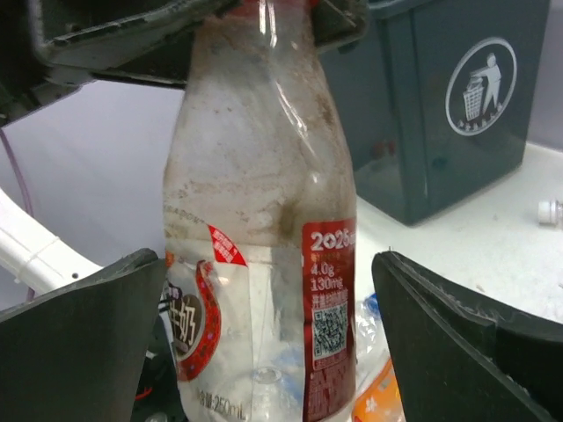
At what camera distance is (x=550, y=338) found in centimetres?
6.3

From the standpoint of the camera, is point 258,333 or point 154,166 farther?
point 154,166

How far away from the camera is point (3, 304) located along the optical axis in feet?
2.171

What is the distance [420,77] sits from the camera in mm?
481

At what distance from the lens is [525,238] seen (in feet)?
1.780

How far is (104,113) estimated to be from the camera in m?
0.610

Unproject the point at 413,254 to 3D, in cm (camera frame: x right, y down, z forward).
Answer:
(19.9, 6.5, 57.7)

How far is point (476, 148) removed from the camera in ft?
1.929

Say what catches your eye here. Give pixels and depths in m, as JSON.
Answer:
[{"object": "red-and-white label", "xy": [328, 299], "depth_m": 0.109}]

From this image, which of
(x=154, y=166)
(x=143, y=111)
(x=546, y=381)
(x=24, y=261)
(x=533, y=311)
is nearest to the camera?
(x=546, y=381)

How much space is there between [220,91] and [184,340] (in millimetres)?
73

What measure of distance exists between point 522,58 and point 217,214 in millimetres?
613

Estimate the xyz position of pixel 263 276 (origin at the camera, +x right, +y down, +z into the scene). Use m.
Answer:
(-0.005, 0.018, 0.106)

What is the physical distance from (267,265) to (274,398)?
0.118ft

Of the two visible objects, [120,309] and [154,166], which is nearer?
[120,309]

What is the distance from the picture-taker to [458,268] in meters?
0.530

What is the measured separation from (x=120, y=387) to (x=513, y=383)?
97 mm

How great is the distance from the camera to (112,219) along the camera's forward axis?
0.691m
